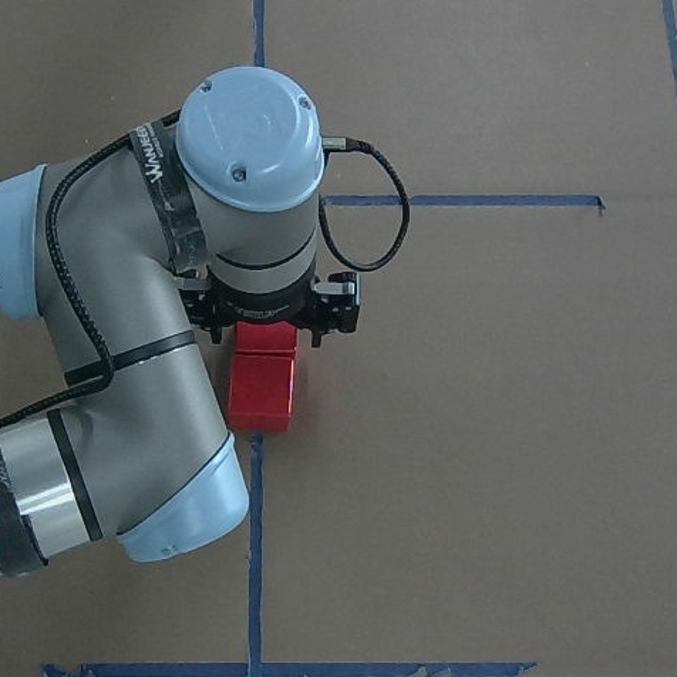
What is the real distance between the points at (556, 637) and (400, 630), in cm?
12.1
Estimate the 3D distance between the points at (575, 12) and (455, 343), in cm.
37.1
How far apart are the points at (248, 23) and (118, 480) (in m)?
0.60
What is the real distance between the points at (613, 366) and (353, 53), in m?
0.38
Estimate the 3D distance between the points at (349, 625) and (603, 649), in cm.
19.6
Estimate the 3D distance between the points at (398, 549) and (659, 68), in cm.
52.4
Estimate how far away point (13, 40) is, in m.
0.96
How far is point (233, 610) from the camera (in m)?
0.77
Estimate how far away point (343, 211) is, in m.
0.90
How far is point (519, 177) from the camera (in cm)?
90.4
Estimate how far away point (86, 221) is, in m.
0.50
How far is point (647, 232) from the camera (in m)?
0.89
